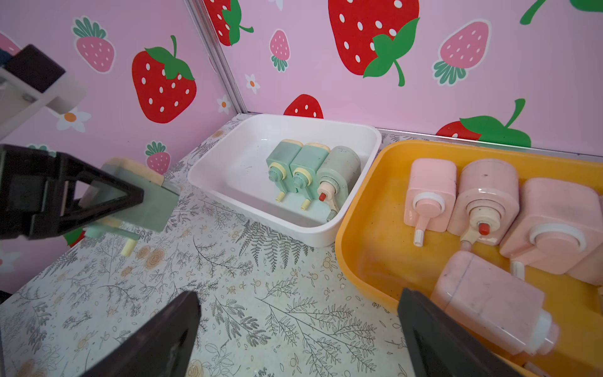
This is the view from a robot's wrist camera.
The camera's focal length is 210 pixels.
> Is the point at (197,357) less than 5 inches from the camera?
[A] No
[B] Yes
A
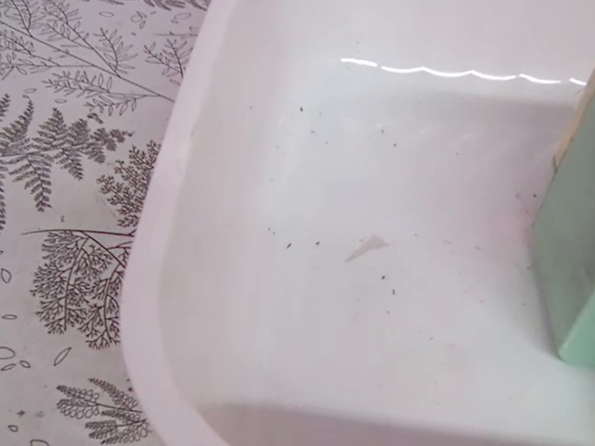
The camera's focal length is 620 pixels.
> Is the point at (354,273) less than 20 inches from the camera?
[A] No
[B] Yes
B
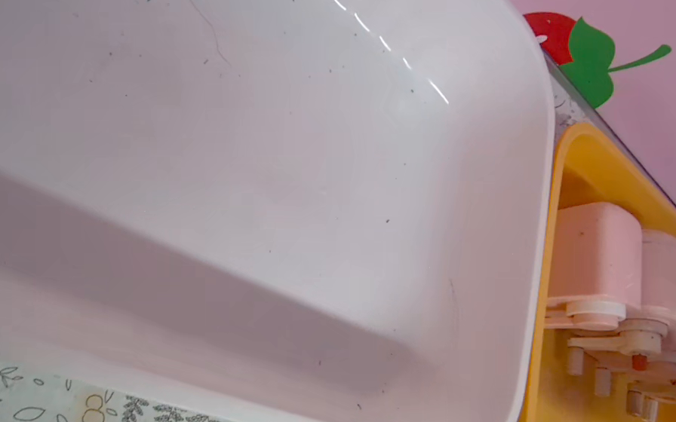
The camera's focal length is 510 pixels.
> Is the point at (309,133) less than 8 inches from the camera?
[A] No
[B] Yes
A
